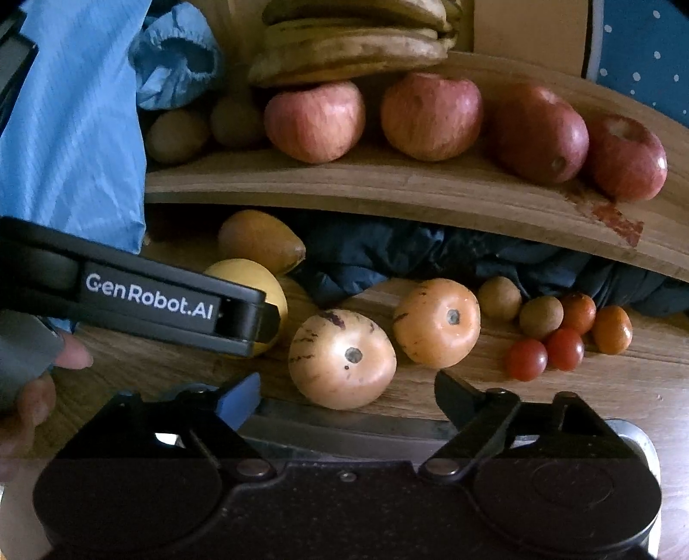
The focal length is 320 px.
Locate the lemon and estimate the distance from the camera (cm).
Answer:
[267,280], 17.5 cm

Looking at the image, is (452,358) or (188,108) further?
(188,108)

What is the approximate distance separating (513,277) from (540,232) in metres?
0.041

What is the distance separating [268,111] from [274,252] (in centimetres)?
9.3

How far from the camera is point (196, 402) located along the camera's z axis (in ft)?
0.282

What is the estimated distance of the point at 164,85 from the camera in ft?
0.633

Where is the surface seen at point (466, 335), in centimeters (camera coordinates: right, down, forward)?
(6.0, 2.0, 15.6)

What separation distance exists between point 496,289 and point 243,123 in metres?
0.213

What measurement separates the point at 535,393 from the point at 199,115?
12.63 inches

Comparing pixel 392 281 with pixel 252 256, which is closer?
pixel 252 256

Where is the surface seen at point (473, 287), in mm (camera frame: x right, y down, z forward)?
(84, -5, 207)

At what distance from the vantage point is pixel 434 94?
0.152 metres

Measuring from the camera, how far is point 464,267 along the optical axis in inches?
7.67

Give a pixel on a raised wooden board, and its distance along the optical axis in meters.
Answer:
(366, 190), 0.180 meters

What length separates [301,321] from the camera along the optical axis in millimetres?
208

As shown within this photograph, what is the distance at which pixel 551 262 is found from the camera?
0.574ft

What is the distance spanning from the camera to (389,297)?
0.700 feet

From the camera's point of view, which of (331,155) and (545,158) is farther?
(331,155)

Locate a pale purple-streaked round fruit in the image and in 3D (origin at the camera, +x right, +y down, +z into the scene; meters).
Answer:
(342, 358), at (-0.003, 0.028, 0.143)

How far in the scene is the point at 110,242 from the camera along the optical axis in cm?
21.5
